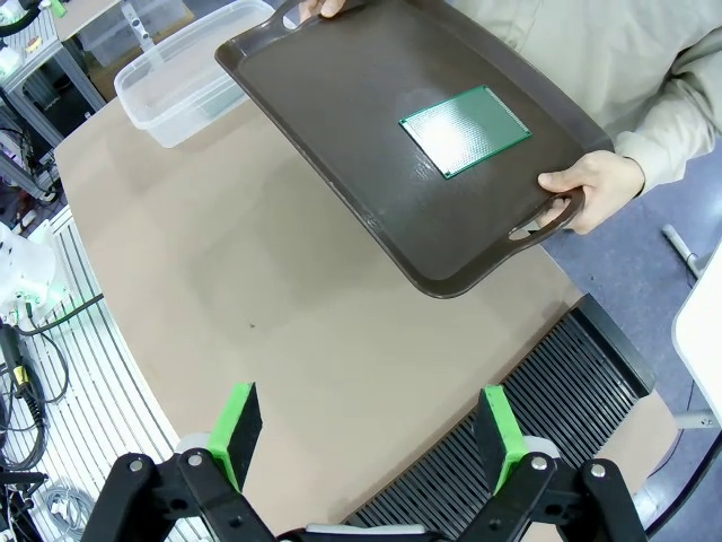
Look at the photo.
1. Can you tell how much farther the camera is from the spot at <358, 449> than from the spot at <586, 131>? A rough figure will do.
About 10 cm.
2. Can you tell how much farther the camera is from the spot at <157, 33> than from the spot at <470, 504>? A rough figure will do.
About 94 cm.
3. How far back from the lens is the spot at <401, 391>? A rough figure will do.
About 53 cm.
